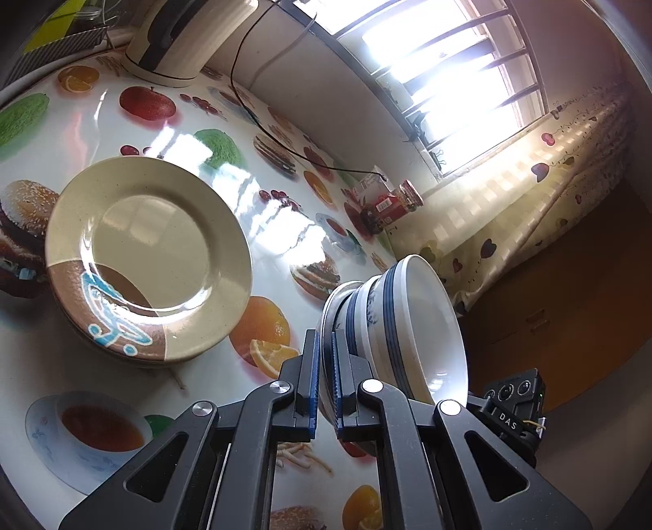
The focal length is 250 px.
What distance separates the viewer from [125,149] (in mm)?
155

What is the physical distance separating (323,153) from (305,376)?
609 millimetres

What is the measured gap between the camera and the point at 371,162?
0.66 meters

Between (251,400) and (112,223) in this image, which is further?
(112,223)

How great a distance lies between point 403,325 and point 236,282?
11.6 cm

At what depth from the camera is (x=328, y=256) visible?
0.35m

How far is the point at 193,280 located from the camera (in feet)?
0.49

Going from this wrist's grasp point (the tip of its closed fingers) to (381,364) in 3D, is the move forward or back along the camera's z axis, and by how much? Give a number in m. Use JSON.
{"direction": "back", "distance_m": 0.027}

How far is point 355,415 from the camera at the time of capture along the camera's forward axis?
0.07m

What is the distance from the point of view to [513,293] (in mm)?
884

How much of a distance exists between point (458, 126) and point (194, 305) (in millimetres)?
796

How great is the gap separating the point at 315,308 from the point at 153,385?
186 millimetres

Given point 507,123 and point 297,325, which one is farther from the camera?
point 507,123

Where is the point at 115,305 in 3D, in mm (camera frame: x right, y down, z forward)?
(-108, 17, 96)

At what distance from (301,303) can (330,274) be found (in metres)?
0.08

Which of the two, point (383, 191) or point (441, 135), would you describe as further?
point (441, 135)

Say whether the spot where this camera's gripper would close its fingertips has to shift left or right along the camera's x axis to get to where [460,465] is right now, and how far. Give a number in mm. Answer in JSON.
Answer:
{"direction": "right", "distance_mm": 34}

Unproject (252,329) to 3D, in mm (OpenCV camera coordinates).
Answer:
(-59, 46, 195)

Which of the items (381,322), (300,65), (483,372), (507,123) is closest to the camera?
(381,322)

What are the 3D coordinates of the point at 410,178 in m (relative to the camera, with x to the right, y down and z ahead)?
(0.271, -0.296, 0.713)

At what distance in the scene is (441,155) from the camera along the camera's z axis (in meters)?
0.66

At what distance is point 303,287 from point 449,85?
662 mm

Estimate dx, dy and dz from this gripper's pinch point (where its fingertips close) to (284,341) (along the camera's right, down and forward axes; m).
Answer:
(-0.035, 0.027, 0.085)

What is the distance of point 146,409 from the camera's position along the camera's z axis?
0.10 m

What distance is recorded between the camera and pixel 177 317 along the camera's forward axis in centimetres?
12.4

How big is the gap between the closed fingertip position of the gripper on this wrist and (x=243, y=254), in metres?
0.09

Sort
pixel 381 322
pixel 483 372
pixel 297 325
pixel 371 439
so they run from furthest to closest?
pixel 483 372 > pixel 297 325 > pixel 381 322 > pixel 371 439
